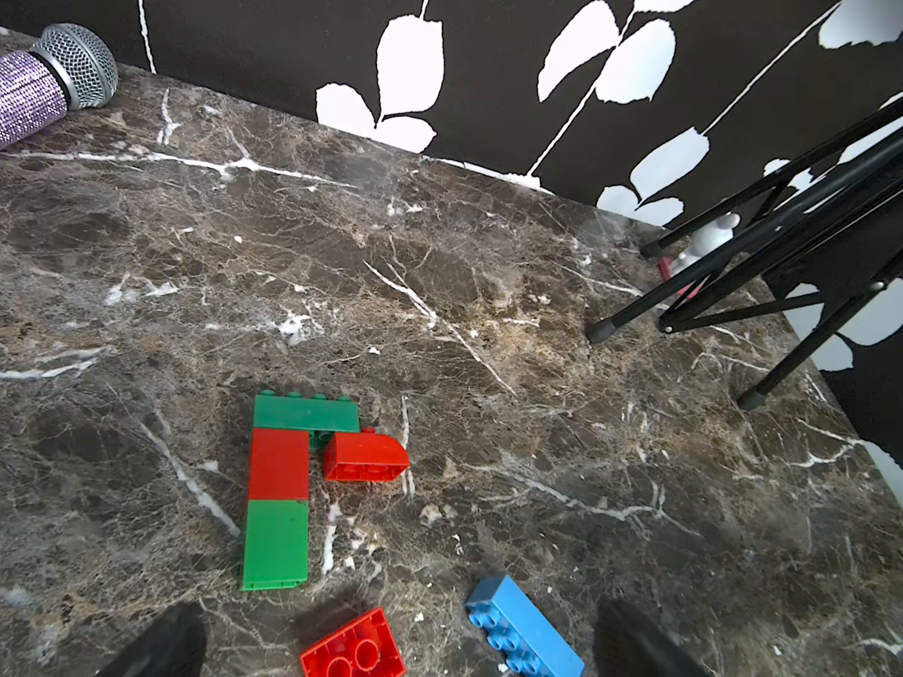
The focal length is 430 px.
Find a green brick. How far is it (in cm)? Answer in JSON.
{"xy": [276, 528], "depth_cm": 22.5}
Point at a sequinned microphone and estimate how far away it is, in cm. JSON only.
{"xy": [27, 84], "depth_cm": 29.1}
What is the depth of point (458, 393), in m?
0.351
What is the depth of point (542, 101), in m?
0.485
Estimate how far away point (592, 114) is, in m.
0.500
